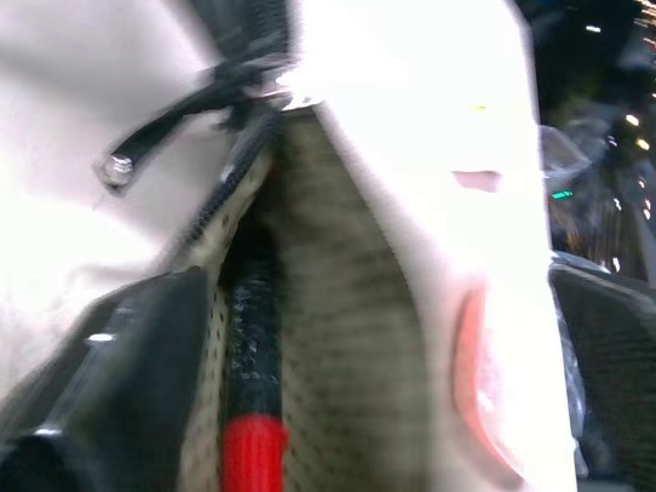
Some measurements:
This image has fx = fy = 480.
Input: Depth to pixel [299, 367], please.
Output: 7.5 in
Input: dist pixel [446, 207] to pixel [149, 361]?
Output: 15.4 in
Input: i need the depth for pixel [446, 207]
Output: 17.1 in
Input: What's the distance to pixel [609, 377] from the camera position?
Output: 3.2 in
Input: Pixel [172, 299] is how far from the camera?
Output: 3.2 in
Input: Check the photo: how much farther is pixel [3, 67] than pixel [149, 361]?
Output: 4.1 in
Input: I'd like the distance from the camera to pixel [4, 81].
Output: 6.8 in
Input: Between pixel [172, 299] and pixel [299, 367], how far is it?
Output: 4.7 in
